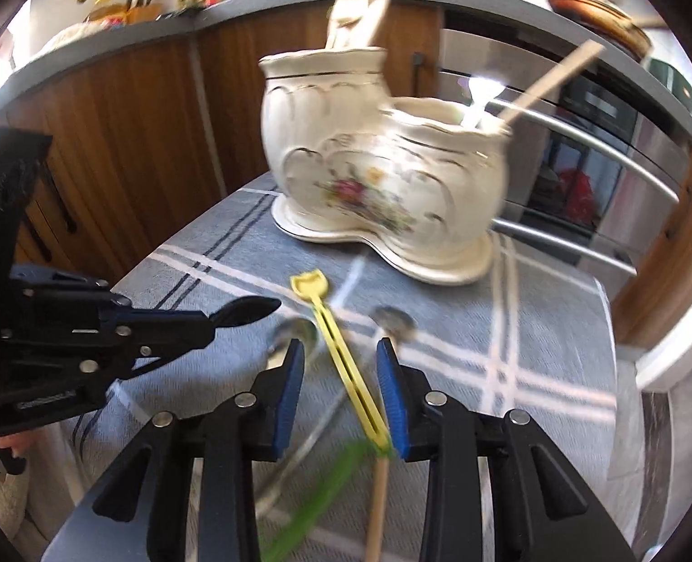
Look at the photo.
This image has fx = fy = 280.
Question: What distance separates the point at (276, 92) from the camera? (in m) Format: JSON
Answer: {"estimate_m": 0.139}

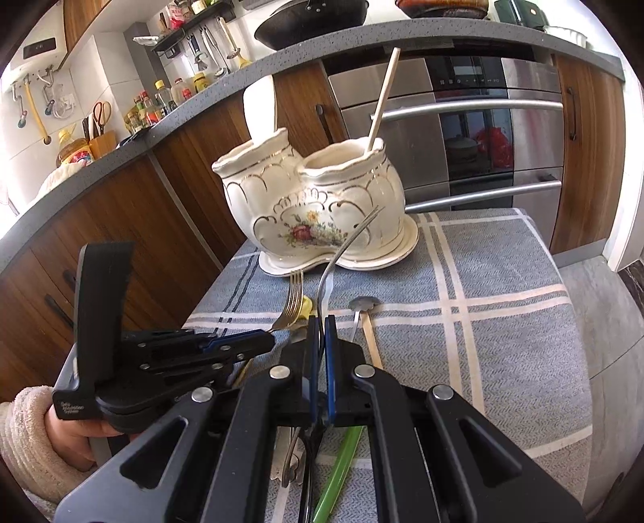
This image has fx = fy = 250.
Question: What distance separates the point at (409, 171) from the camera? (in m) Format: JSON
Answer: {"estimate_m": 0.494}

